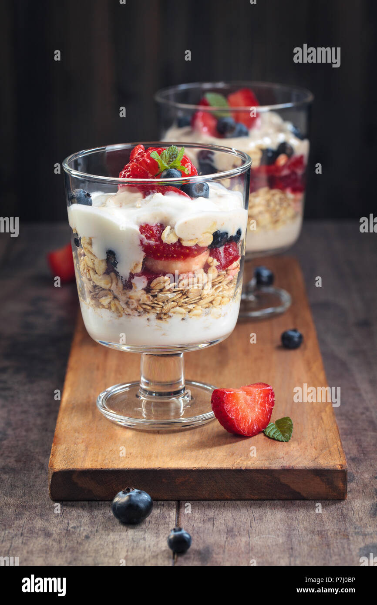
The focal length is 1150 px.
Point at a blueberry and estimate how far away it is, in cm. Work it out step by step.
Position in the image: (132, 505)
Opposite edges: (111, 508), (152, 502)
Span in pixels = √((152 - 111)² + (508 - 502)²) = 41 px
True span ≈ 1.9 cm
Distance from the camera = focal length · true span / span in pixels = 1150 · 1.9 / 41 = 53.3 cm
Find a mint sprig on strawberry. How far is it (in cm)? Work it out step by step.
Position in the image: (170, 159)
Opposite edges: (150, 156), (186, 166)
Span in pixels = √((186 - 150)² + (166 - 156)²) = 37 px
True span ≈ 1.8 cm
Distance from the camera = focal length · true span / span in pixels = 1150 · 1.8 / 37 = 55.9 cm
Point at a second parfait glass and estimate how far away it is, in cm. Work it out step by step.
Position in the image: (157, 270)
Opposite edges: (155, 144), (162, 428)
Span in pixels = √((162 - 155)² + (428 - 144)²) = 284 px
True span ≈ 13.6 cm
Distance from the camera = focal length · true span / span in pixels = 1150 · 13.6 / 284 = 55.1 cm
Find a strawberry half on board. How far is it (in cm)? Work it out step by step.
Position in the image: (244, 408)
Opposite edges: (213, 411), (273, 405)
Span in pixels = √((273 - 213)² + (411 - 405)²) = 60 px
True span ≈ 3.0 cm
Distance from the camera = focal length · true span / span in pixels = 1150 · 3.0 / 60 = 57.5 cm
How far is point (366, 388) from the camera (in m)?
0.655
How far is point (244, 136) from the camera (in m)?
0.713
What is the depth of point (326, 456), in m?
0.553
